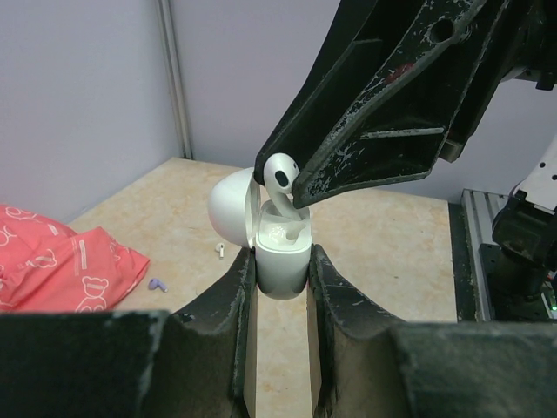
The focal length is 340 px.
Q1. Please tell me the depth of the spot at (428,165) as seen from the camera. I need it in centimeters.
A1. 15.8 centimeters

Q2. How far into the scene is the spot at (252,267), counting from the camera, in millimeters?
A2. 120 millimeters

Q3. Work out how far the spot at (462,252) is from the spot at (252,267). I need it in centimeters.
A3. 57.1 centimeters

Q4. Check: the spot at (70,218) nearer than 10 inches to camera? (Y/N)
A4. N

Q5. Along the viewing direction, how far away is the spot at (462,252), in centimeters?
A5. 58.8 centimeters

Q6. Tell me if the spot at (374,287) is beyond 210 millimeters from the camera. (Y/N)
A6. Y

